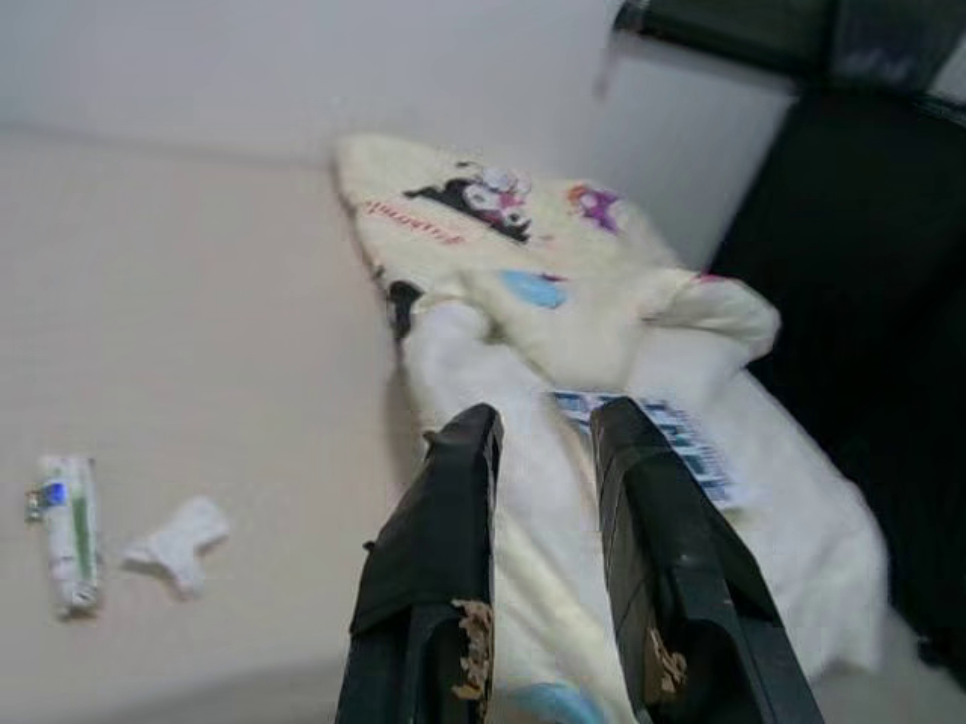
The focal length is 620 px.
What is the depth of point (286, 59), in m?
0.968
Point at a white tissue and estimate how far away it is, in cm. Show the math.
Location: (199, 524)
Edges: (165, 568), (207, 498)
Apparent span = sqrt((207 - 165)^2 + (568 - 498)^2) = 82 px
Physical span: about 6.1 cm
Distance = focal length * physical span / apparent span = 620 * 6.1 / 82 = 46.1 cm
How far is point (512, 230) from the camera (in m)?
0.985
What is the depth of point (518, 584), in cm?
40.8
